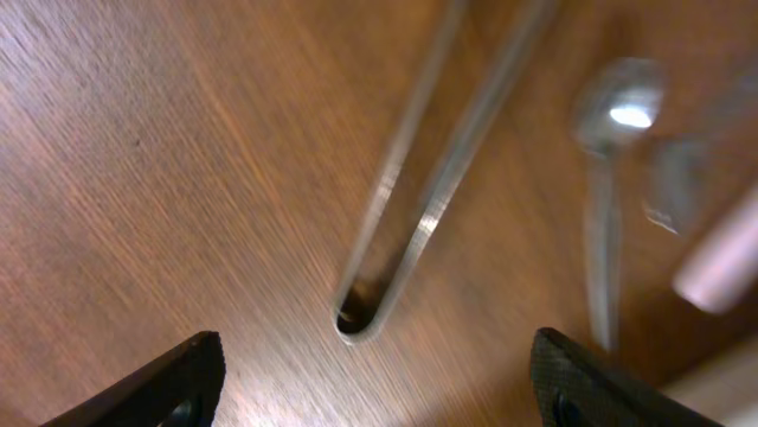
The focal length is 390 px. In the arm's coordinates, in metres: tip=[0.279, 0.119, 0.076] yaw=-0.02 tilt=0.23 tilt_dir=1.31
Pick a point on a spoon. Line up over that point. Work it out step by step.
Spoon: at (610, 178)
Where the gripper would land: (368, 242)
Offset right in the picture ≈ 0.113 m
Offset up in the picture ≈ 0.031 m
Picture right, in the arm's axes = (cos(yaw), sin(yaw)) = (cos(-0.02), sin(-0.02)) = (1.000, -0.020)
Picture up, in the arm's axes = (-sin(yaw), cos(yaw)) = (0.020, 1.000)
Move = offset right × picture right + offset up × picture up = 0.113 × (1.000, -0.020) + 0.031 × (0.020, 1.000) = (0.114, 0.029) m
New position = tip + move = (0.279, 0.119) + (0.114, 0.029) = (0.393, 0.148) m
Length of the move = √(0.114² + 0.029²) = 0.118 m
Lined up before moving (within 0.02 m)? 0.118 ≥ 0.02, so no
